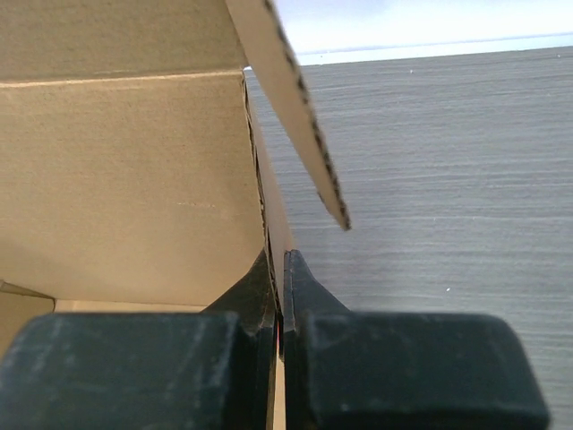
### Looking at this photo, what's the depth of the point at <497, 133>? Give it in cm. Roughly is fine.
approx. 35 centimetres

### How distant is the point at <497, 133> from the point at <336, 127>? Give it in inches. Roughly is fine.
approx. 6 inches

